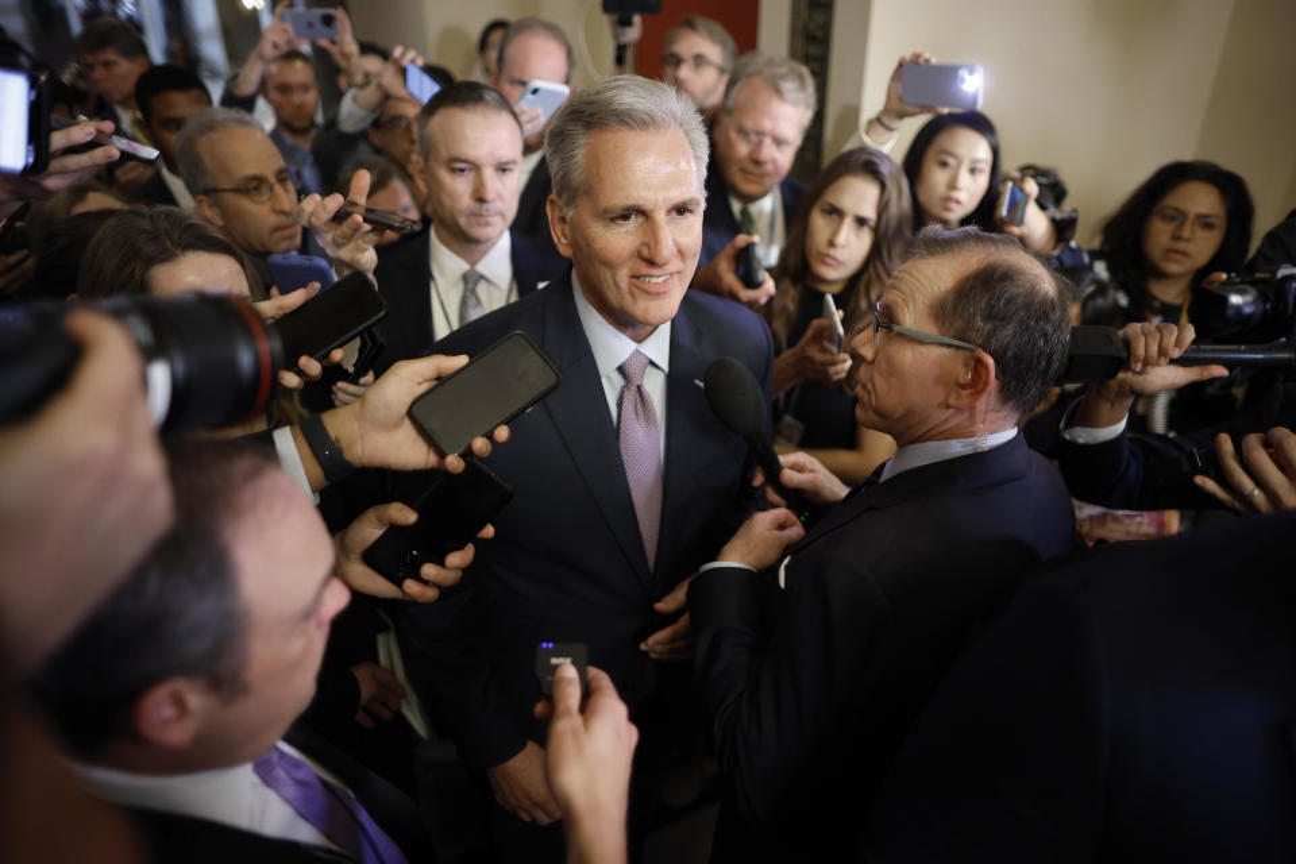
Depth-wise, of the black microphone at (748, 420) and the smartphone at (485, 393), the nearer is the smartphone.
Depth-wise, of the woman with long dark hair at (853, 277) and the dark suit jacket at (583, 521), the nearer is the dark suit jacket.
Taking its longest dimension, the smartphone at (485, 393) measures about 13.3 centimeters.
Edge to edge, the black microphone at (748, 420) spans 4.7 centimeters.
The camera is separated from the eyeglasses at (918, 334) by 84.5 centimeters.
